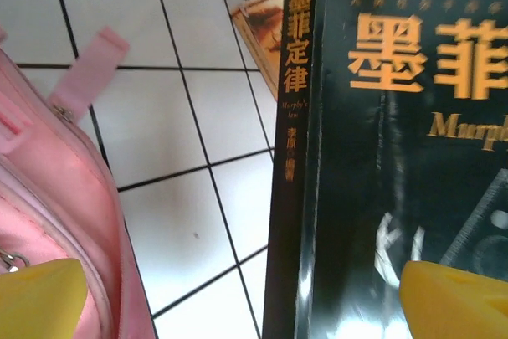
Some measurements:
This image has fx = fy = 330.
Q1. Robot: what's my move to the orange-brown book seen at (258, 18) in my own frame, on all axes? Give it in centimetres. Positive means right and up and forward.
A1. (2.1, 4.2, 37.4)

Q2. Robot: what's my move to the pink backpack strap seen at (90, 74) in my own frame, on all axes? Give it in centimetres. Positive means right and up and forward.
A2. (-11.9, 1.4, 19.1)

